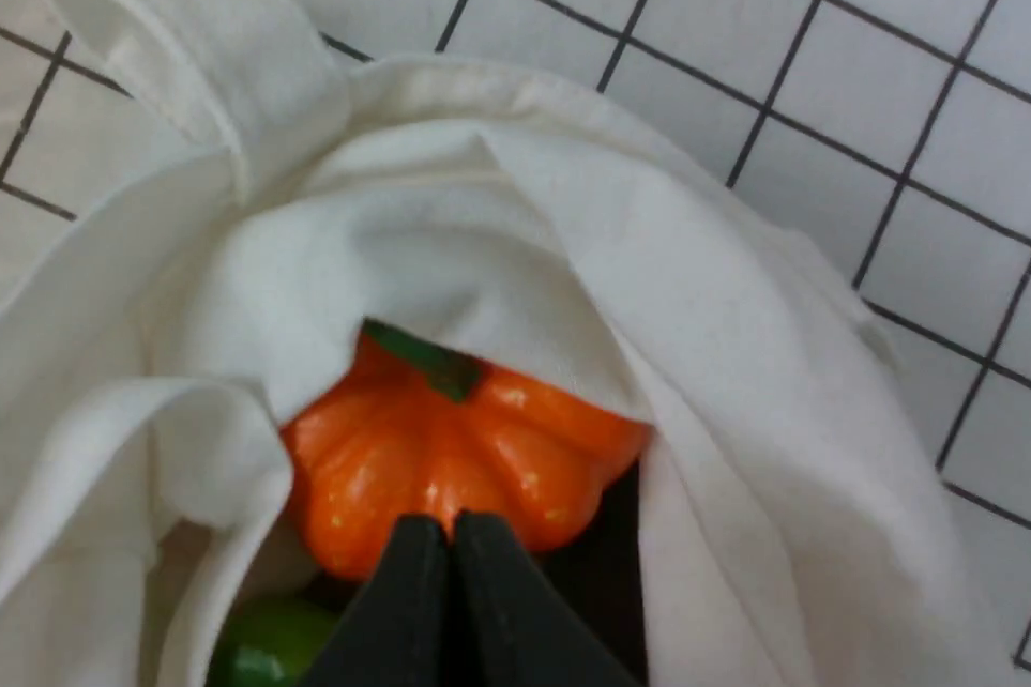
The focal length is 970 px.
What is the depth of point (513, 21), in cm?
28.3
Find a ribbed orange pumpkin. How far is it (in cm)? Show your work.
Pixel: (437, 434)
Endpoints: (289, 425), (580, 531)
Size in the image = sqrt((580 - 289)^2 + (531 - 425)^2) = 310 px
Real size: about 6.5 cm
Depth = focal length * real size / size in the image = 970 * 6.5 / 310 = 20.3 cm
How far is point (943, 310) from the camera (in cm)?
30.3
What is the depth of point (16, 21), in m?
0.264
